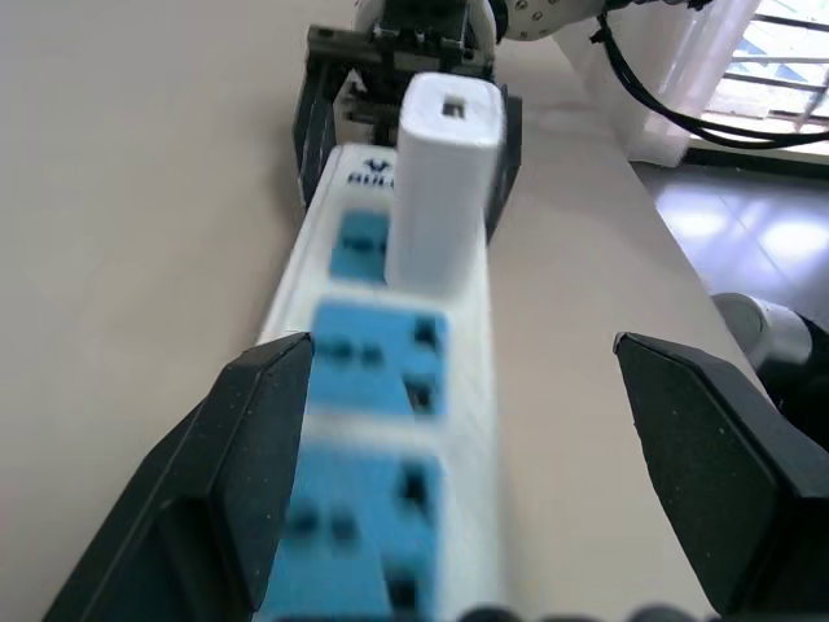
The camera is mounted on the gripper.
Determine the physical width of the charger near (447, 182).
0.8 inches
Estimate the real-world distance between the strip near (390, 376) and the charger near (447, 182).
1.8 inches
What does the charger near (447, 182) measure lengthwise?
2.1 inches
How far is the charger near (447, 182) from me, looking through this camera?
4.4 inches
